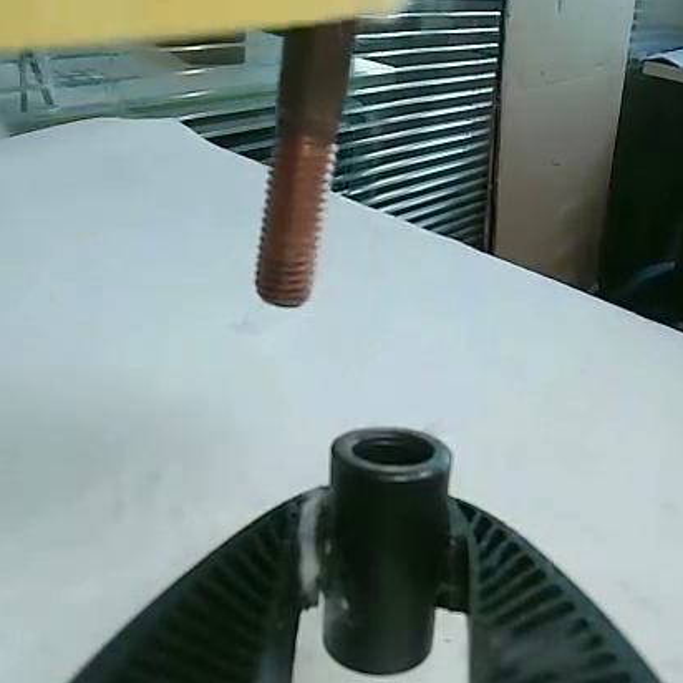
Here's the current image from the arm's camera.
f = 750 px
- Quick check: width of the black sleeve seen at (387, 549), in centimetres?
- Close to 2.3 centimetres.
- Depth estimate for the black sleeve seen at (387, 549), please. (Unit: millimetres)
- 123 millimetres or so.
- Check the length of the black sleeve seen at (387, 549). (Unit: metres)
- Estimated 0.043 metres.
